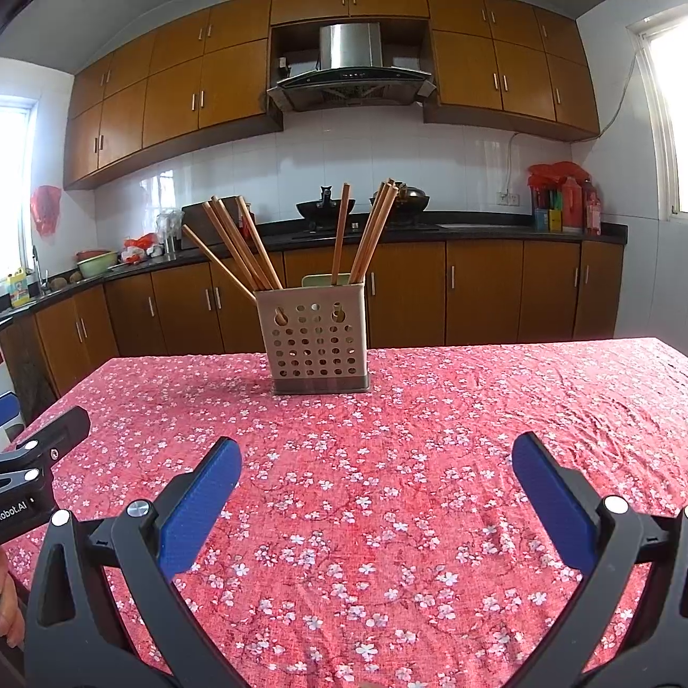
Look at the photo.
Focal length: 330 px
Looking at the beige perforated utensil holder near (314, 328), how wide is it?
Answer:
12.7 centimeters
How far is the range hood near (352, 75) from me, looking through this camera?
Answer:
120.9 centimeters
Which is nearest the camera out of the cloth near (379, 545) and the beige perforated utensil holder near (314, 328)?
Answer:
The cloth
